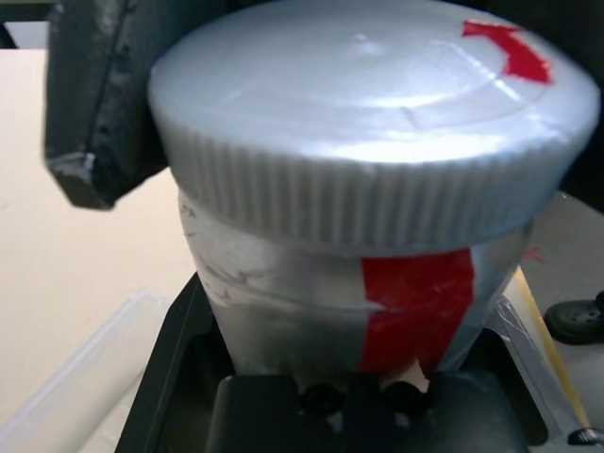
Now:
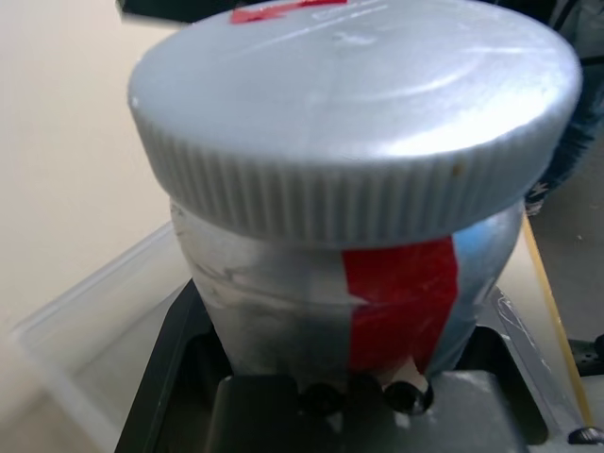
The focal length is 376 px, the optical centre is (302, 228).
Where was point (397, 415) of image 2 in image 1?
on the gripper
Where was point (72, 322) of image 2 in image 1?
[58, 397]
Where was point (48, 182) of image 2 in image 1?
[17, 250]
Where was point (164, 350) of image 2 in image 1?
on the gripper
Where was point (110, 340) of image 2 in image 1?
[100, 408]
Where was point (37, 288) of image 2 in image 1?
[18, 367]
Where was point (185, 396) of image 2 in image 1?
on the gripper
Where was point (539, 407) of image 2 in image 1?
on the gripper
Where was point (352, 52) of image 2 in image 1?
moved
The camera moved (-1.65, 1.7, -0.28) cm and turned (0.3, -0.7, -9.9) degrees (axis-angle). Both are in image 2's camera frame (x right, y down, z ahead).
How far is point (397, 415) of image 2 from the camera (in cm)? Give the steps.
In image 1: it moves with the camera, so can't triangulate
Depth: about 5.7 cm
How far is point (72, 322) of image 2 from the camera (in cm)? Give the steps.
In image 1: (58, 397)
Lens distortion: small
Corrected for the turn = (58, 397) rotated by (-0.3, 0.7, 9.9) degrees = (39, 354)
Disparity in x = 39 - 72 = -33 px
Pixels from centre = 39 - 302 = -263 px
Depth = (focal length * move right - pixels from centre * move ahead) / disparity = (376 * (-1.65) - (-263) * (-0.28)) / (-33) = (-620.4 - 73.64) / (-33) = -694.04 / (-33) = 21.0 cm
